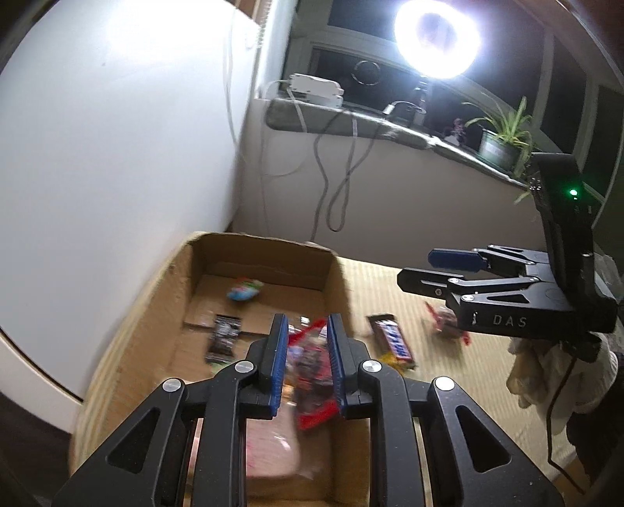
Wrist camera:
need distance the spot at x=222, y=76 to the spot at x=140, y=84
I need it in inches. Straight line: 9.0 in.
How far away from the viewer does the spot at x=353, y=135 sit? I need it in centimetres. That's 52.9 cm.
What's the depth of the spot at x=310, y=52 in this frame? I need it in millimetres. The depth is 944 mm.
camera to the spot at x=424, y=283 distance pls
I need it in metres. Its depth is about 0.163 m.
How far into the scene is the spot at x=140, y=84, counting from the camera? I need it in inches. About 5.9 in.
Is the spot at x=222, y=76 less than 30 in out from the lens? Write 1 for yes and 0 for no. 1
